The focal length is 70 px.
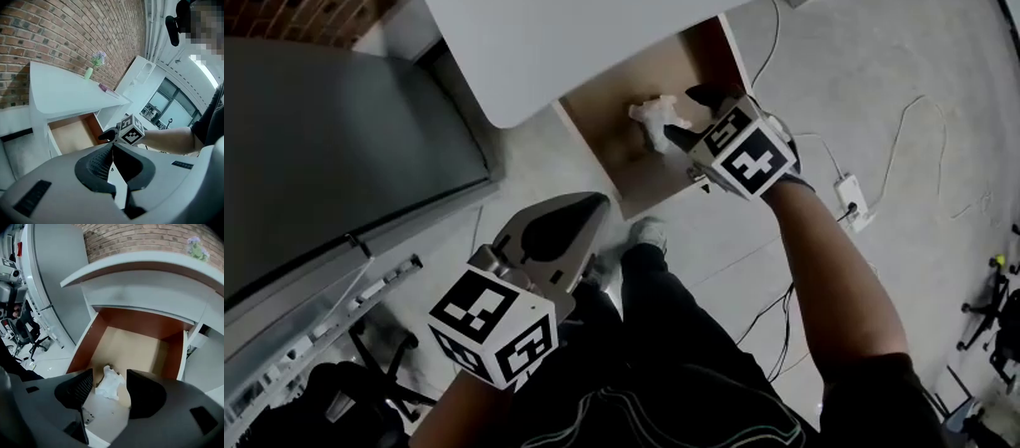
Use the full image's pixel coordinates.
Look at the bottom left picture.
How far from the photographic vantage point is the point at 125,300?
15.3cm

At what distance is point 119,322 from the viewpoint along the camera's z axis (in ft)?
0.885

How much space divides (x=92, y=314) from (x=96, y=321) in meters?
0.034

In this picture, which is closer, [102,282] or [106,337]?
[102,282]

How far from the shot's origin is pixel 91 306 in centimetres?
23.3

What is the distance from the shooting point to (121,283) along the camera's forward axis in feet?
0.397

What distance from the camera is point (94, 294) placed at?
0.575ft

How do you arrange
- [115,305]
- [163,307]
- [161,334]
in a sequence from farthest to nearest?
[161,334], [115,305], [163,307]

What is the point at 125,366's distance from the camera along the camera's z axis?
260 mm

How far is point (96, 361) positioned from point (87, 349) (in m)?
0.084

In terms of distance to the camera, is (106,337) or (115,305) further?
(106,337)

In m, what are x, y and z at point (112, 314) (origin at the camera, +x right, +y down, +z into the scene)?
(0.003, -0.078, 0.231)

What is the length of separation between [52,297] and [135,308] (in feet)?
1.762

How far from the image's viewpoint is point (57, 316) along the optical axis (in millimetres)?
400

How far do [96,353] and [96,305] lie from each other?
0.729 feet

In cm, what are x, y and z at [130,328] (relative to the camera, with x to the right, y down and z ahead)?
(8.1, -3.1, 28.0)

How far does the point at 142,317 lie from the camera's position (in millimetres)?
180
